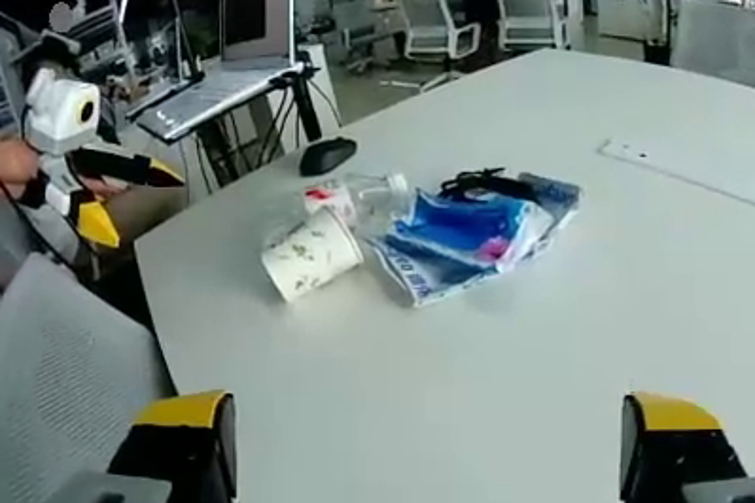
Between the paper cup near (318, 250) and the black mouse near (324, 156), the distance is 28 cm.
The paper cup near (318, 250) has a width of 6 cm.
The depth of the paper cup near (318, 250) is 34 cm.
